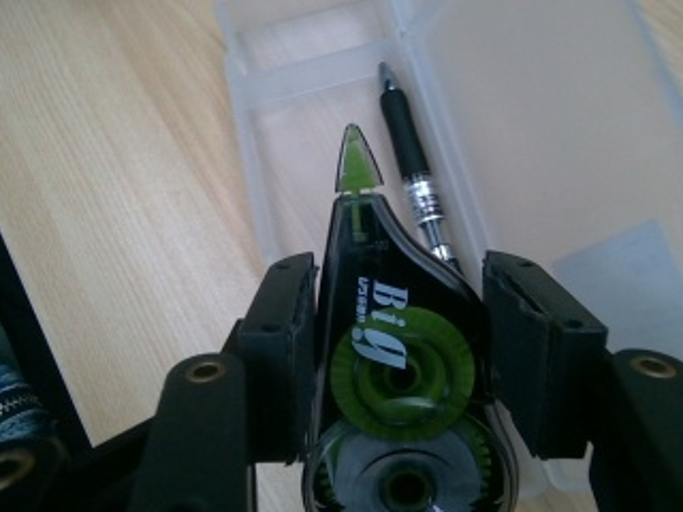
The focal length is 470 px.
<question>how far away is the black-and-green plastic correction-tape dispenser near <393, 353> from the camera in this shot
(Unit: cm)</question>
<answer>8.6 centimetres</answer>
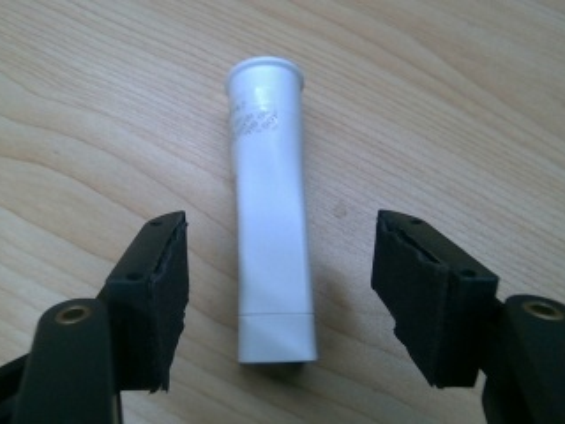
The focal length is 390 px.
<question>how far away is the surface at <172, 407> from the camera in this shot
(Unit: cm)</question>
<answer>10.5 centimetres</answer>
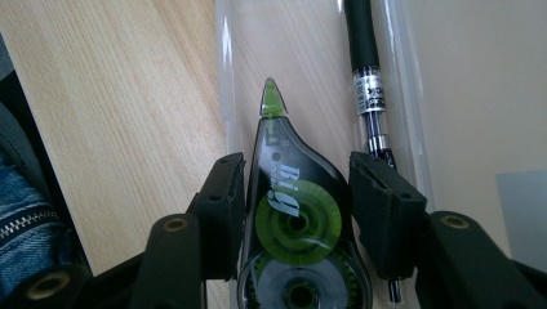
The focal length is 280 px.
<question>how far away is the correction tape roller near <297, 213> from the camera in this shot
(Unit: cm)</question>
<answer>8.6 centimetres</answer>
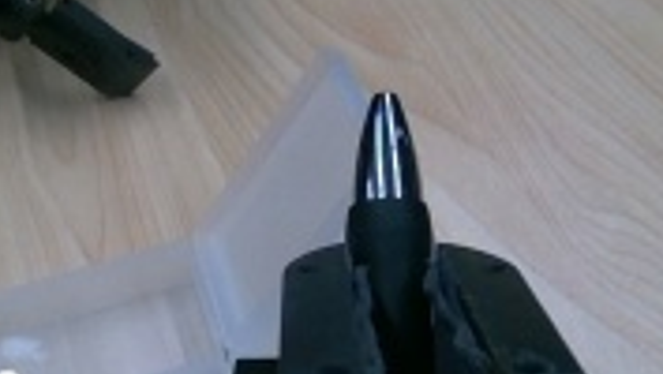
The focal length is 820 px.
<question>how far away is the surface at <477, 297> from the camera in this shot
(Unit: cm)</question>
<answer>8.9 centimetres</answer>
